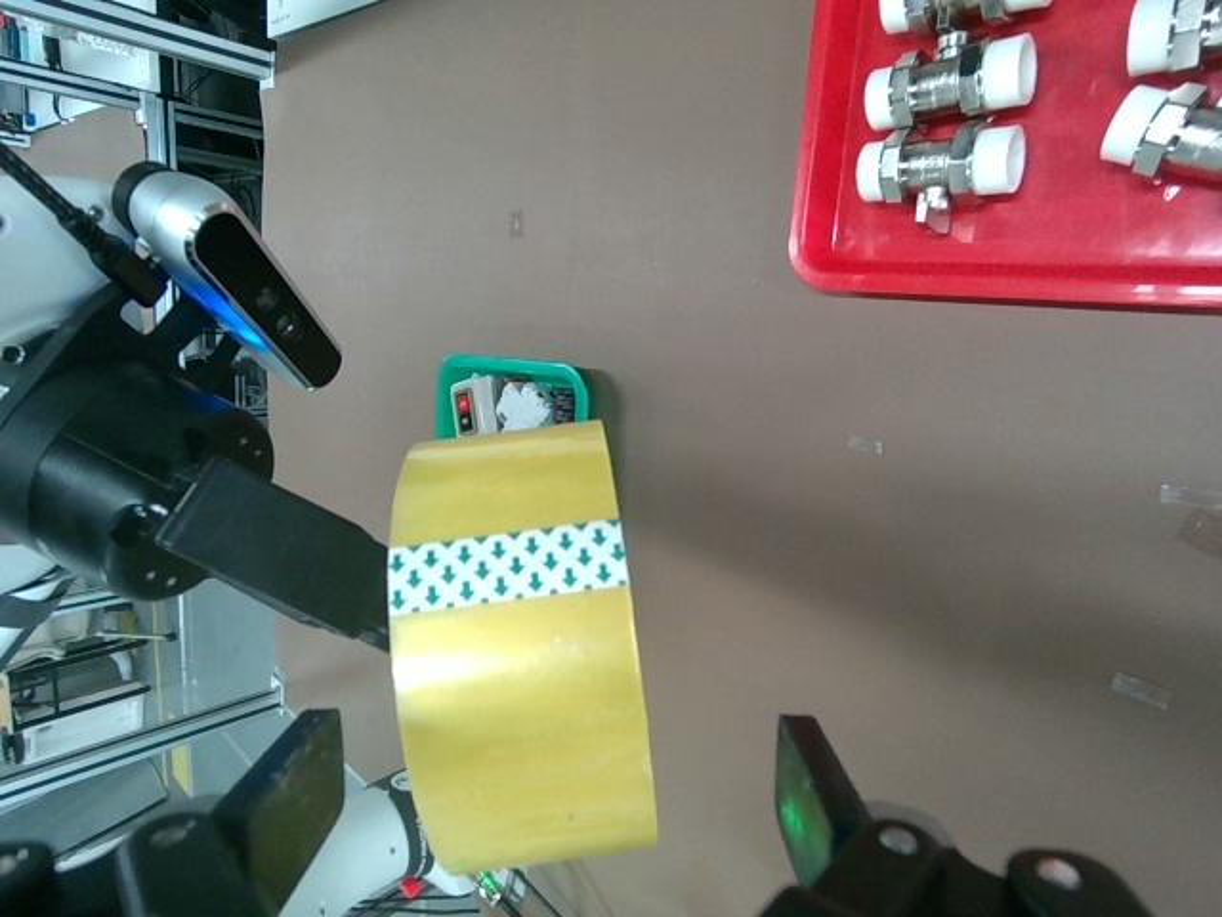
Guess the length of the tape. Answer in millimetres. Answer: 96 millimeters
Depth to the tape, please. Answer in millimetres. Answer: 149 millimeters
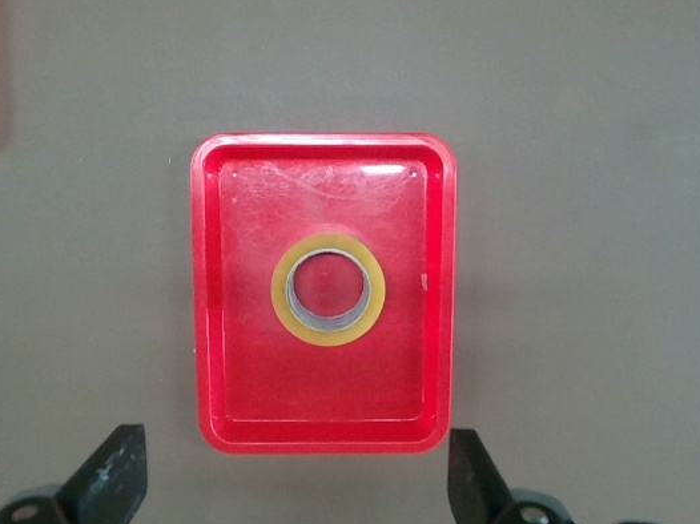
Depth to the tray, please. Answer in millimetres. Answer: 536 millimeters
